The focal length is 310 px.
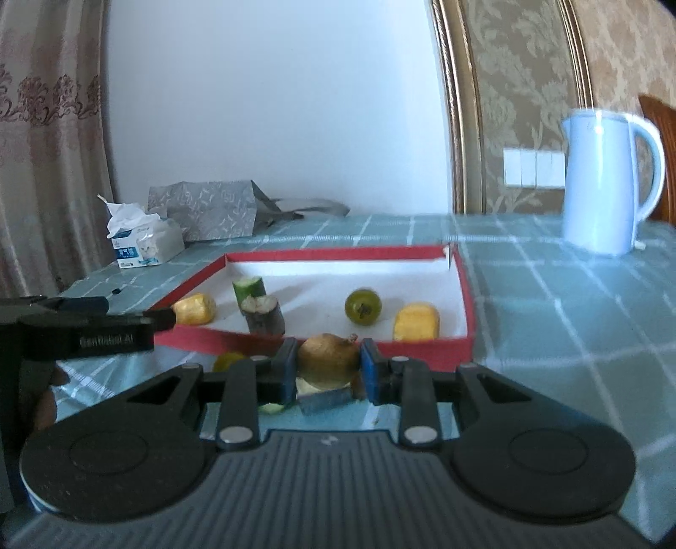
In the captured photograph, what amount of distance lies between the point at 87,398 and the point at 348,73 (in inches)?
34.22

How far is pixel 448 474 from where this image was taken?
0.045 meters

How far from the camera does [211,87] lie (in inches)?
32.48

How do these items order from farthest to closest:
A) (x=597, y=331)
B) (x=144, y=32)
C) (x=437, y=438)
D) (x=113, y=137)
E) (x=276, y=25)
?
1. (x=113, y=137)
2. (x=144, y=32)
3. (x=276, y=25)
4. (x=597, y=331)
5. (x=437, y=438)

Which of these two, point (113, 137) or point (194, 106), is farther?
point (113, 137)

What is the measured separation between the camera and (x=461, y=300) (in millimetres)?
292

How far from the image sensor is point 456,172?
669 mm

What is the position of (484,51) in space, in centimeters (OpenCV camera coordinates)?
(36.4, -51.2, 54.2)

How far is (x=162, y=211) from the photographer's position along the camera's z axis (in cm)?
62.7

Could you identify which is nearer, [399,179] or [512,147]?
[512,147]

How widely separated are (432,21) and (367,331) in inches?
28.88

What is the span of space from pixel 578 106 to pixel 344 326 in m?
0.784

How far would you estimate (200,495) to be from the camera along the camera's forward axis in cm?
3.8

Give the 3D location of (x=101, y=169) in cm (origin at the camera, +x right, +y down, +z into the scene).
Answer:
(-92.4, -40.5, 98.4)

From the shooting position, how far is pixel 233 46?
75.8 cm

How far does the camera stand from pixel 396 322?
260mm

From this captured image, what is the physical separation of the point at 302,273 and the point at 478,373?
1.153ft

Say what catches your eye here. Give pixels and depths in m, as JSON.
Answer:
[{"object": "box", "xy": [427, 349], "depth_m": 0.209}, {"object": "brown round fruit", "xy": [328, 356], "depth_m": 0.128}]
